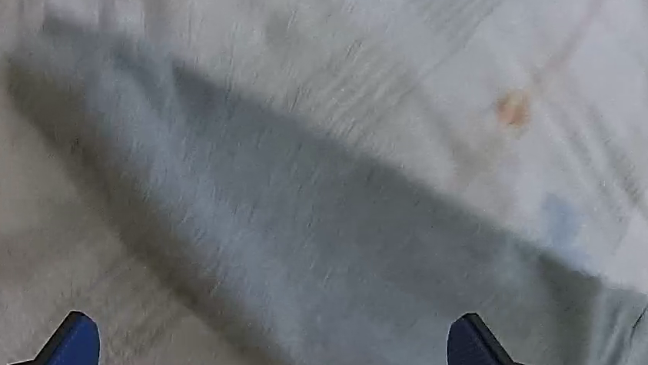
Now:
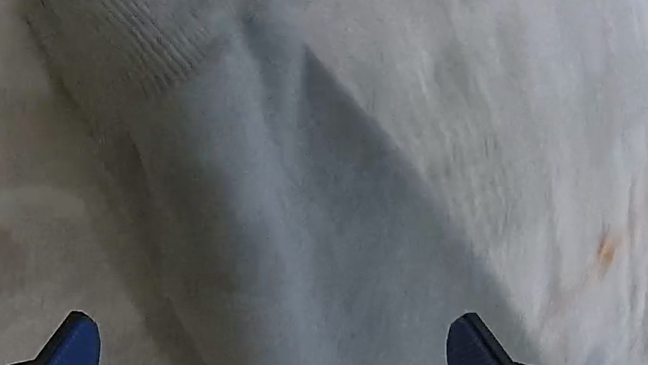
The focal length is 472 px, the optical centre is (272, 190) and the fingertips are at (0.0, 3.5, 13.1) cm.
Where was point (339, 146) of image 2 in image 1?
[208, 112]
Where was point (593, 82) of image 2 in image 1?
out of view
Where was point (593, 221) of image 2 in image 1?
[479, 93]
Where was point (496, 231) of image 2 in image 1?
[363, 126]
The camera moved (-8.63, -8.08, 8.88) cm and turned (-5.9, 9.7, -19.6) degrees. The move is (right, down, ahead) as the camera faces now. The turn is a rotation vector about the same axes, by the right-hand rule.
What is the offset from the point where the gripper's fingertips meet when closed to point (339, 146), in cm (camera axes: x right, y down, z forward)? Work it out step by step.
Same point in image 1: (208, 112)
Lens distortion: small
Without the rotation = (208, 112) rotated by (5.9, -9.7, 19.6) degrees = (164, 26)
Disparity in x = 164 - 339 = -175 px
Pixels from centre = 164 - 272 = -108 px
Depth = (focal length * move right - pixels from centre * move ahead) / disparity = (472 * (-8.63) - (-108) * 8.88) / (-175) = (-4073.36 - (-959.04)) / (-175) = -3114.32 / (-175) = 17.8 cm
Right of the camera = (x - centre x) * depth / focal length = (339 - 272) * 17.8 / 472 = 2.5 cm
Down from the camera = (y - centre y) * depth / focal length = (146 - 190) * 17.8 / 472 = -1.7 cm
From the fingertips = (right, down, depth) - fingertips = (2.5, -1.7, 17.8) - (0.0, 3.5, 13.1) = (2.5, -5.2, 4.7) cm
Between the fingers? no
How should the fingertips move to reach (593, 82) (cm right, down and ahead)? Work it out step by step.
Same point in image 1: out of view, so can't triangulate
Estimated depth ~ 24.4 cm
Right of the camera ~ 20.5 cm
Down from the camera ~ -6.9 cm
From the fingertips = (right, down, depth) - fingertips = (20.5, -6.9, 24.4) - (0.0, 3.5, 13.1) = (20.5, -10.4, 11.3) cm
Between the fingers? no
